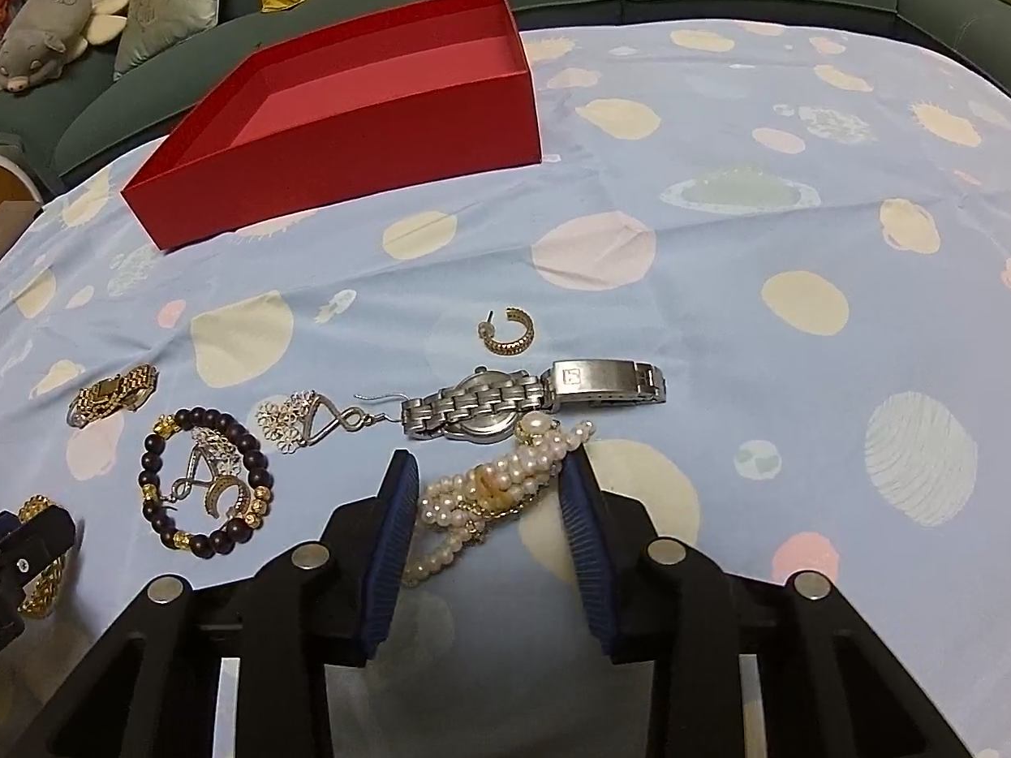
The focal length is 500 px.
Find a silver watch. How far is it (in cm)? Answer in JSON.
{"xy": [482, 410], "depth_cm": 14.9}
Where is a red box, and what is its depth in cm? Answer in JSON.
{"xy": [342, 91], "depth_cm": 36.4}
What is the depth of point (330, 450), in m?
0.152
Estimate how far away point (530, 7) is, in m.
0.746
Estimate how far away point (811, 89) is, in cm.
25.1
